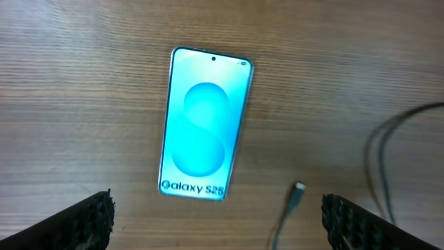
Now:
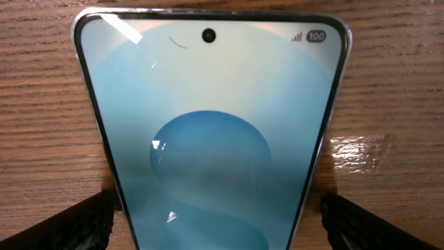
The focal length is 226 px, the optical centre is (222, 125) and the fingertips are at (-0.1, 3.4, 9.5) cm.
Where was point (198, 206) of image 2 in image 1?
[196, 124]
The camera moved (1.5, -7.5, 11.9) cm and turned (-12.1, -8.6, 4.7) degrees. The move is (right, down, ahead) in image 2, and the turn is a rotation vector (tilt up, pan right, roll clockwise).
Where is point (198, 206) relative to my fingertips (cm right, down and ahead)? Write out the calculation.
In image 1: (196, 124)
Lens distortion: small
With the camera's turn undone = (196, 124) rotated by (12.1, 8.6, -4.7) degrees = (228, 76)
Shift in y = 76 - 206 = -130 px
Pixels from centre = 76 - 125 = -49 px
Depth = (focal length * move down - pixels from centre * move ahead) / shift = (226 * (-7.5) - (-49) * 11.9) / (-130) = (-1695 - (-583.1)) / (-130) = -1111.9 / (-130) = 8.6 cm
Right of the camera = (x - centre x) * depth / focal length = (198 - 222) * 8.6 / 226 = -0.9 cm
Down from the camera = (y - centre y) * depth / focal length = (206 - 125) * 8.6 / 226 = 3.1 cm
From the fingertips = (right, down, depth) - fingertips = (-0.9, 3.1, 8.6) - (-0.1, 3.4, 9.5) = (-0.8, -0.3, -0.9) cm
Between the fingers? yes
